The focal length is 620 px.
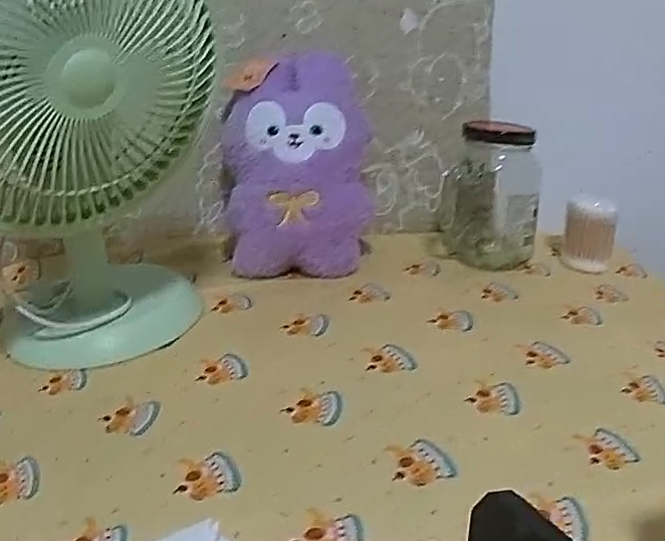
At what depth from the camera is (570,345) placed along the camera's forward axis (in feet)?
1.482

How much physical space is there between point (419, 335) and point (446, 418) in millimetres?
109

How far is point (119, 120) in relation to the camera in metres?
0.356

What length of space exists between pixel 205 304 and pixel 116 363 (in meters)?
0.111

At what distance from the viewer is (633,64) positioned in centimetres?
66.1

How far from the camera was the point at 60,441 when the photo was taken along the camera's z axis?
13.43 inches

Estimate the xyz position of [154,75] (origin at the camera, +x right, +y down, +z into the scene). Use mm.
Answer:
(-109, -127, 369)

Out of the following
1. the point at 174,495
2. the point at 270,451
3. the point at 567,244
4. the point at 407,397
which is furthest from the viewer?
the point at 567,244

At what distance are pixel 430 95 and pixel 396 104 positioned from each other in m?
0.039

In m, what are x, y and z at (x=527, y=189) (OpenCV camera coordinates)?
(0.185, -0.083, 0.574)

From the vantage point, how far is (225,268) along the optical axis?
0.598 m

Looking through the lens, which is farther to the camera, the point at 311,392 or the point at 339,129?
the point at 339,129

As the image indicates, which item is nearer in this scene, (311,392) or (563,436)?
(563,436)

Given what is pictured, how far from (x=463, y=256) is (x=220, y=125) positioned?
27.7 cm

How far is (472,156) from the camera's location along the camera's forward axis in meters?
0.572

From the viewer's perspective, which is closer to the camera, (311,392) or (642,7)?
(311,392)

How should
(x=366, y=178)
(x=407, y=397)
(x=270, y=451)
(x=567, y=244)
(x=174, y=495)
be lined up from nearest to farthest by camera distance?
(x=174, y=495) < (x=270, y=451) < (x=407, y=397) < (x=567, y=244) < (x=366, y=178)

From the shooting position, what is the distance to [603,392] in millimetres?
389

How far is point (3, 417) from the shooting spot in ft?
1.203

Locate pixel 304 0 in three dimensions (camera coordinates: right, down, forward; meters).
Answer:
(-0.025, -0.279, 0.592)

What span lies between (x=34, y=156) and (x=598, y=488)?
0.367 meters

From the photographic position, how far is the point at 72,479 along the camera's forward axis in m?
0.309

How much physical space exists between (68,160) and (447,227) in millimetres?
385
